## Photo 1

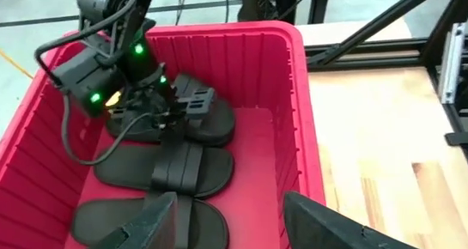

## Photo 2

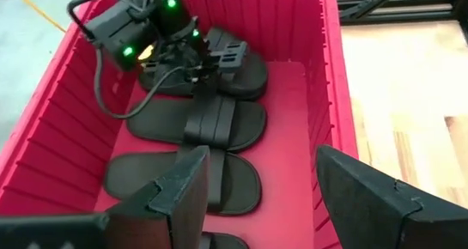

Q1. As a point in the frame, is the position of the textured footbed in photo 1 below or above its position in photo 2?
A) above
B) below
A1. B) below

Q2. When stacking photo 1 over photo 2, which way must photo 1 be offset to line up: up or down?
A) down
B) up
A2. B) up

